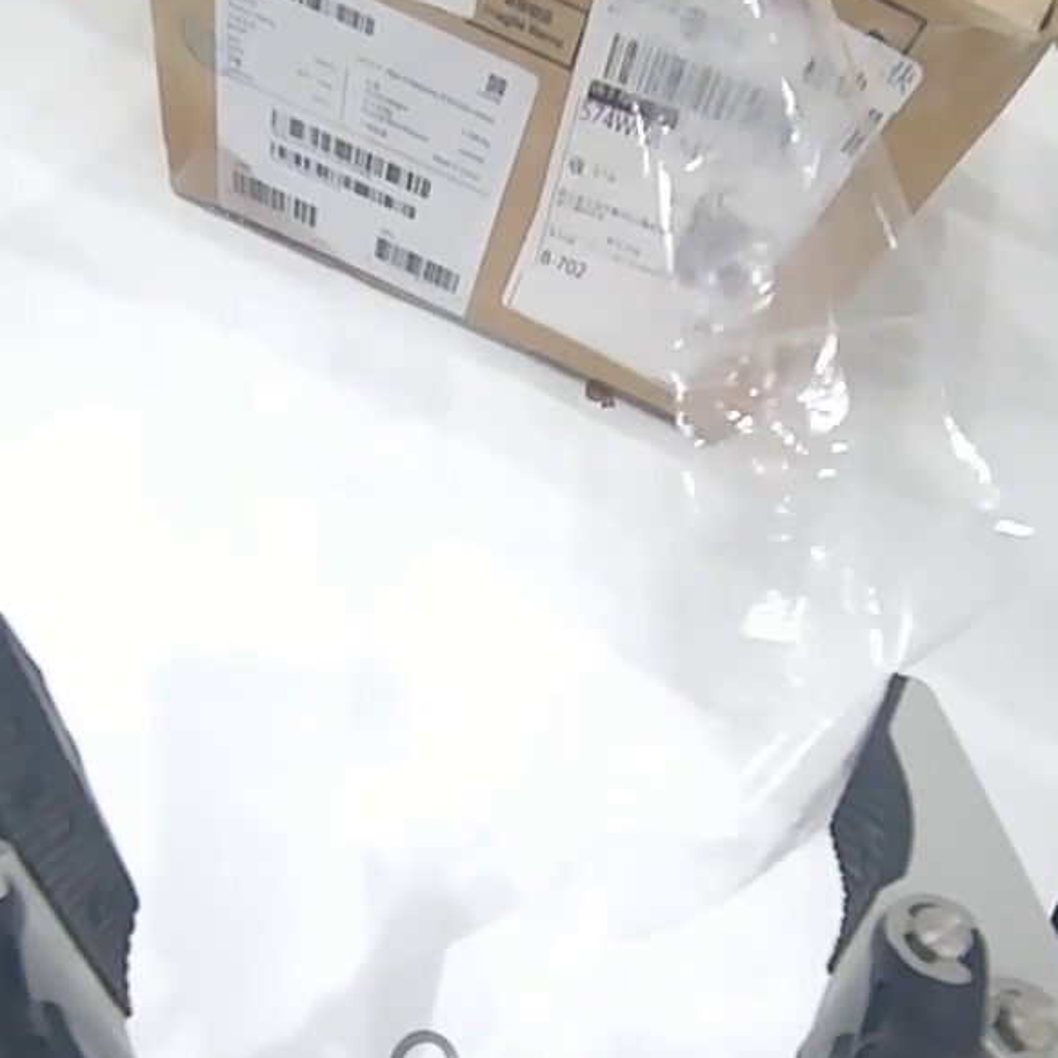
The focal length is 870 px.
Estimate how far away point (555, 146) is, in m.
0.261
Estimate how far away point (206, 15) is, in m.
0.265
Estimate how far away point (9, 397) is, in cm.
28.1
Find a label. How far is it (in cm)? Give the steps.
Position in the image: (371, 133)
Endpoints: (216, 67), (501, 196)
Size in pixels = √((501 − 216)² + (196 − 67)²) = 313 px
True size ≈ 10.3 cm
Depth = focal length × true size / size in pixels = 870 × 10.3 / 313 = 28.6 cm
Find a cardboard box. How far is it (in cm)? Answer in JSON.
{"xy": [388, 6], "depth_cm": 24.3}
